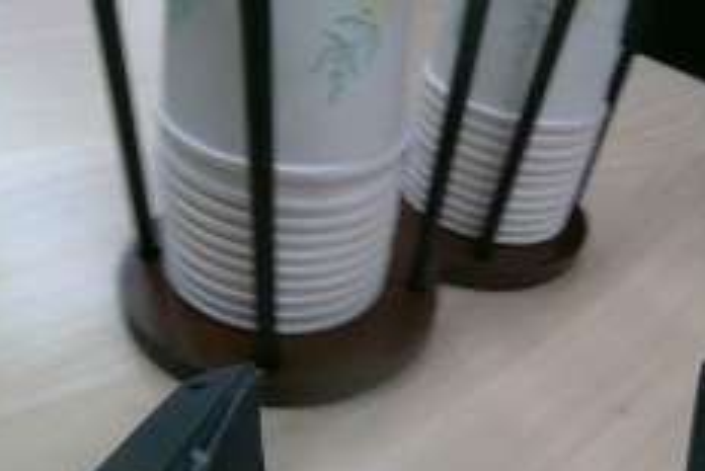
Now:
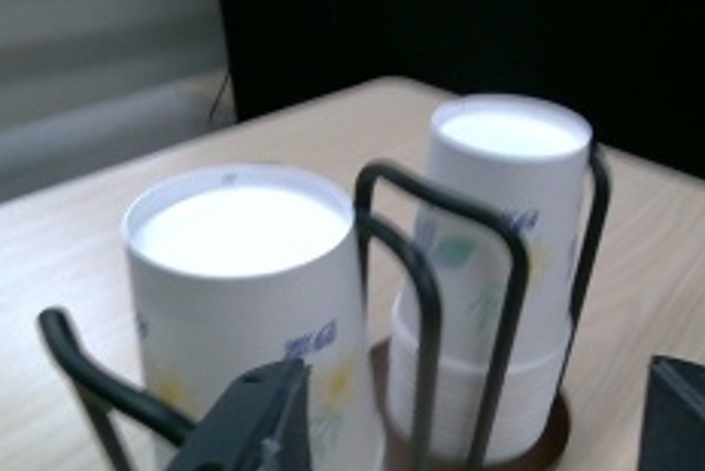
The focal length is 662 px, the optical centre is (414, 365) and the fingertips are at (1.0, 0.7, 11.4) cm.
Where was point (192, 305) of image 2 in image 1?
out of view
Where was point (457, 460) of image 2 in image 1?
[469, 232]
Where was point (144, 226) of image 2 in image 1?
out of view
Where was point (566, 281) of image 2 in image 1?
[609, 47]
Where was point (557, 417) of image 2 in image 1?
[575, 226]
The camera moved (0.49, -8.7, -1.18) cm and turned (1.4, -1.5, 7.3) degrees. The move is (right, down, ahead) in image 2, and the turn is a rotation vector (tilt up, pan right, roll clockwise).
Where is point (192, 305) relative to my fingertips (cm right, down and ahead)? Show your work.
Match in image 1: out of view, so can't triangulate
Depth ≈ 14.3 cm
Right of the camera = (x - centre x) · depth / focal length = (192 - 414) · 14.3 / 662 = -4.8 cm
Down from the camera = (y - centre y) · depth / focal length = (305 - 365) · 14.3 / 662 = -1.3 cm
Offset = (right, down, depth) - fingertips = (-4.8, -1.3, 14.3) - (1.0, 0.7, 11.4) = (-5.8, -2.0, 2.9) cm
Between the fingers? no
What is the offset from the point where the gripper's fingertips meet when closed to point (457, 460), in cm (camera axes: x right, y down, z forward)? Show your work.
Match in image 1: (469, 232)
Lens distortion: small
Corrected for the turn = (469, 232) rotated by (-1.4, 1.5, -7.3) degrees = (470, 241)
Disparity in y = 241 - 460 = -219 px
Pixels from centre = 241 - 365 = -124 px
Depth = (focal length · move down - pixels from centre · move ahead) / disparity = (662 · (-8.7) - (-124) · (-1.18)) / (-219) = (-5759.4 - 146.32) / (-219) = -5905.72 / (-219) = 27.0 cm
Right of the camera = (x - centre x) · depth / focal length = (457 - 414) · 27.0 / 662 = 1.8 cm
Down from the camera = (y - centre y) · depth / focal length = (460 - 365) · 27.0 / 662 = 3.9 cm
Offset = (right, down, depth) - fingertips = (1.8, 3.9, 27.0) - (1.0, 0.7, 11.4) = (0.8, 3.2, 15.6) cm
Between the fingers? no
